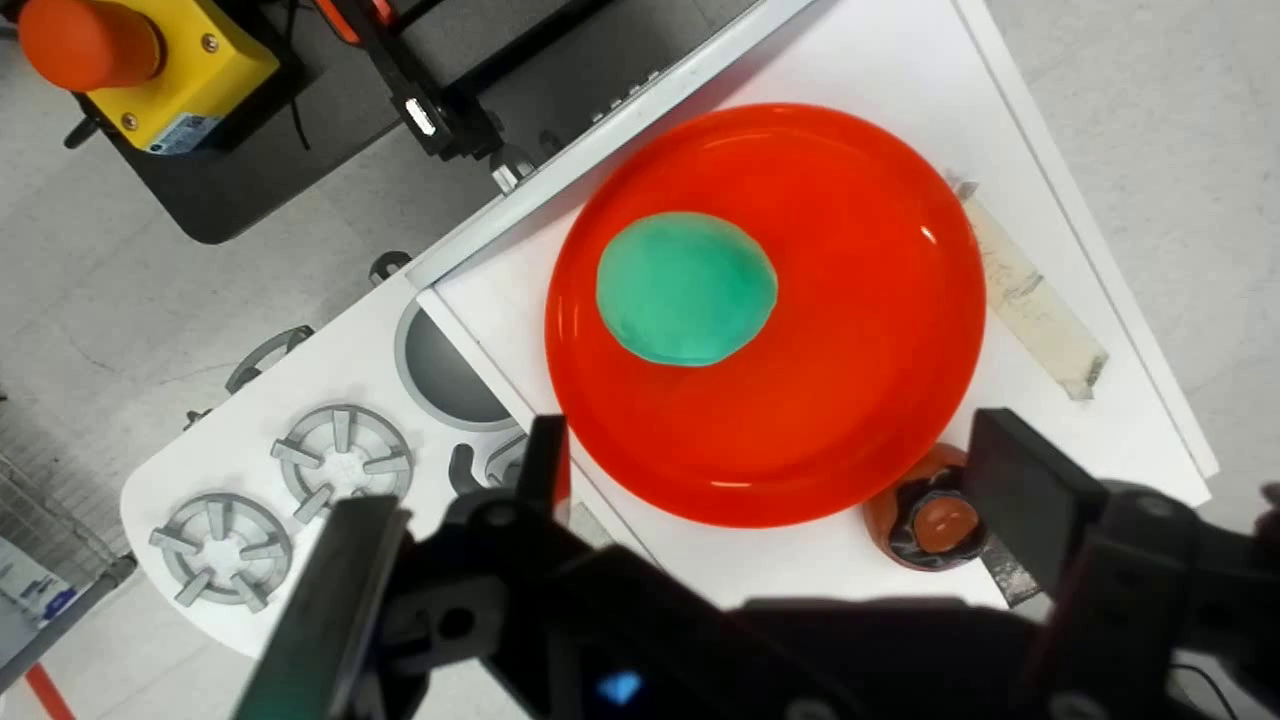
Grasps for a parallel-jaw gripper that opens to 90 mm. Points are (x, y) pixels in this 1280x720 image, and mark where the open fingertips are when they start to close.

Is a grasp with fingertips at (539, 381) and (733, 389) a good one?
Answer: No

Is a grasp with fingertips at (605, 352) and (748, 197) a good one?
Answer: Yes

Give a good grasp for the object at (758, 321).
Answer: [[579, 325], [787, 241]]

